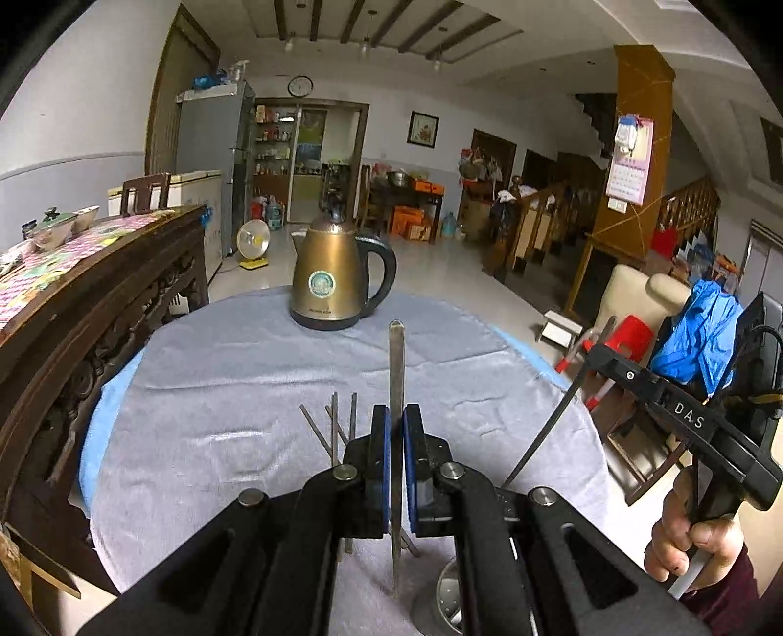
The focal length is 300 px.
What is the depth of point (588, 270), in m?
2.004
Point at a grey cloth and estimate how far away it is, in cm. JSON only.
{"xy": [210, 422], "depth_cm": 35.1}
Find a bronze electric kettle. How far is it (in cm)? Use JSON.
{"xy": [330, 288], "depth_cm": 56.4}
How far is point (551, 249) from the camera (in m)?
3.166
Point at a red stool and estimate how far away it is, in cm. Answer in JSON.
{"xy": [632, 338], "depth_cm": 135.0}
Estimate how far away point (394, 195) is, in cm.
404.0
